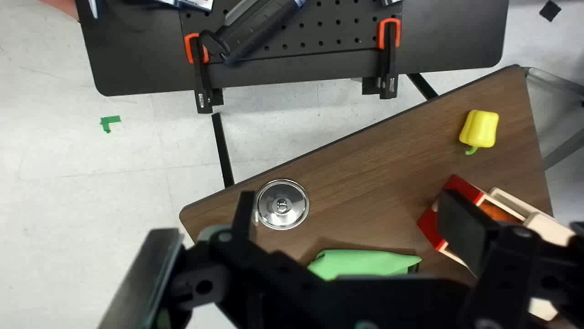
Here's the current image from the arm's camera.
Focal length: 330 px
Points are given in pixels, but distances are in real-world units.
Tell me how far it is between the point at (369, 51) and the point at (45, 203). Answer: 149 centimeters
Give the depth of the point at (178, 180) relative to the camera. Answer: 139 centimeters
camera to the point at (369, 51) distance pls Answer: 50 centimeters
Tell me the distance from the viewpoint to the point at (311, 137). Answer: 135 centimeters
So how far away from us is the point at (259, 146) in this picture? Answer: 135 centimeters
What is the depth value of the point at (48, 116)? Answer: 128 centimeters
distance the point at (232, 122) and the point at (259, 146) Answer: 14 centimeters
